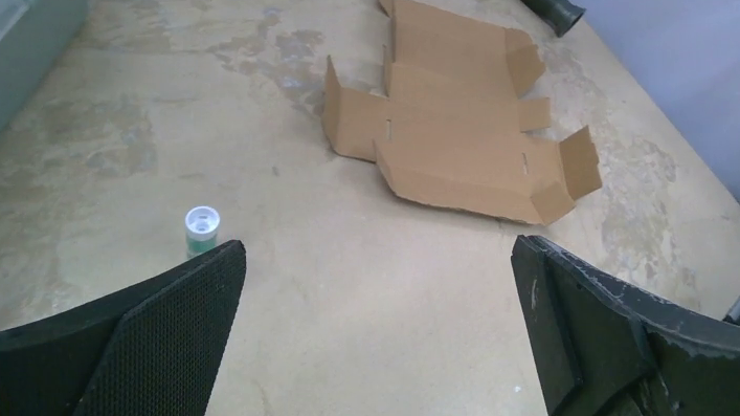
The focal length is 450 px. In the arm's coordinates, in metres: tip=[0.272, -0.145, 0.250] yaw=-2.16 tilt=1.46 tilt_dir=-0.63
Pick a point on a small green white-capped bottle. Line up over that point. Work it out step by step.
Small green white-capped bottle: pixel (200, 231)
Going straight down, the gripper lands at: (279, 376)
Error right in the picture ≈ -0.072 m
Error up in the picture ≈ 0.065 m
Picture right, in the arm's axes = (cos(yaw), sin(yaw)) = (cos(-2.16), sin(-2.16)) = (-0.556, -0.831)
Picture up, in the arm's axes = (-sin(yaw), cos(yaw)) = (0.831, -0.556)
Move = error right × picture right + error up × picture up = -0.072 × (-0.556, -0.831) + 0.065 × (0.831, -0.556) = (0.094, 0.024) m
New position = tip + move = (0.272, -0.145) + (0.094, 0.024) = (0.366, -0.121) m
Distance to move = √(0.094² + 0.024²) = 0.097 m
Lined up to begin with (within 0.02 m)? 0.097 ≥ 0.02, so no
